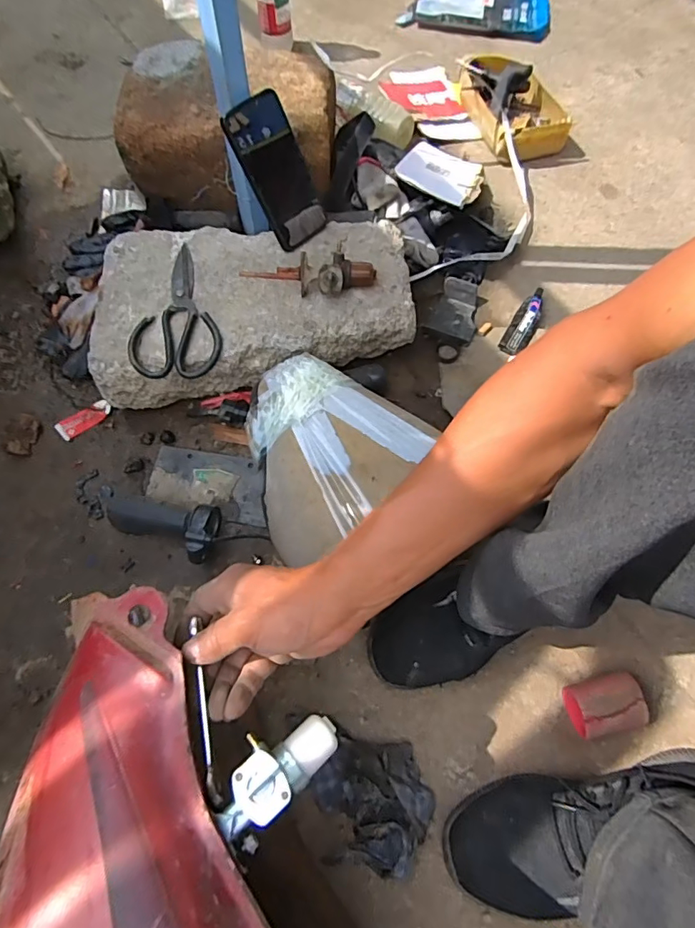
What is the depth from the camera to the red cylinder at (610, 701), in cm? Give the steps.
Edges: (568, 717), (644, 694)
True size parallel to the image plane ≈ 8.3 cm
Size in the image = sqrt((644 - 568)^2 + (717 - 694)^2) = 79 px
Focal length ≈ 490 px
Distance from the camera = focal length * true size / size in the image = 490 * 8.3 / 79 = 51.5 cm
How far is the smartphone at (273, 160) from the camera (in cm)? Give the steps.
Edges: (241, 101), (309, 240)
True size parallel to the image plane ≈ 19.6 cm
Size in the image = sqrt((309 - 241)^2 + (240 - 101)^2) = 155 px
Distance from the camera = focal length * true size / size in the image = 490 * 19.6 / 155 = 62.0 cm
